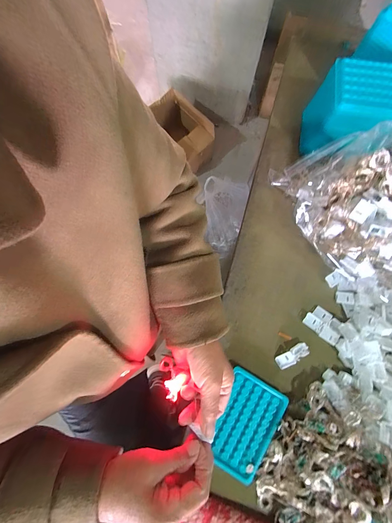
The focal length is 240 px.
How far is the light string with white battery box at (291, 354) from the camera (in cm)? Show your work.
Edge pixels: (277, 365), (308, 346)
True size ≈ 5.9 cm
Size in the image = √((308 - 277)² + (365 - 346)²) = 36 px
Distance from the camera = focal length · true size / size in the image = 240 · 5.9 / 36 = 39.3 cm
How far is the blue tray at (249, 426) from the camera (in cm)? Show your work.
Edge pixels: (264, 381), (222, 470)
True size ≈ 14.7 cm
Size in the image = √((264 - 222)² + (470 - 381)²) = 98 px
Distance from the camera = focal length · true size / size in the image = 240 · 14.7 / 98 = 36.0 cm
